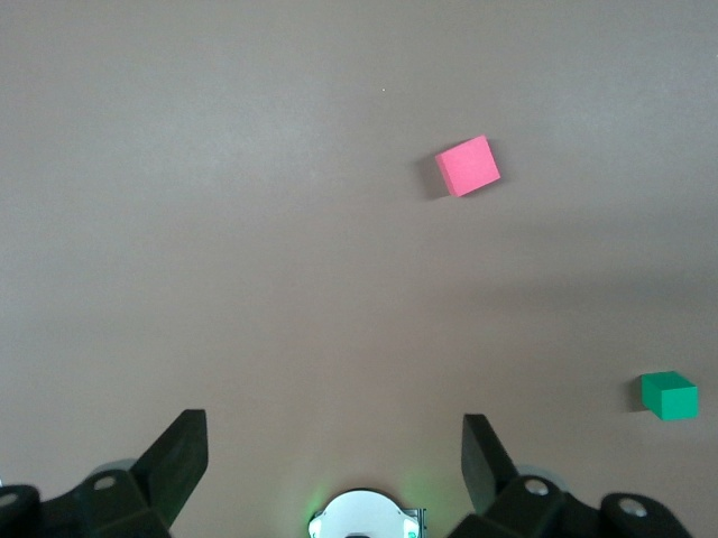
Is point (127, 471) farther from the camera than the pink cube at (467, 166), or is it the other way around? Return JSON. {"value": "pink cube at (467, 166)"}
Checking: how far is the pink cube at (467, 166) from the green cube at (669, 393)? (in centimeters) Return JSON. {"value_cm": 44.0}
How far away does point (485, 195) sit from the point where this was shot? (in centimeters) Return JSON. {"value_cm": 61.7}
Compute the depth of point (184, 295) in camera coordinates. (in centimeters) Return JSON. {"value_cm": 67.6}
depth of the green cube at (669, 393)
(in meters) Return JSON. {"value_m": 0.618}
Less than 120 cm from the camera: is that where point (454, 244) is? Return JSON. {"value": true}
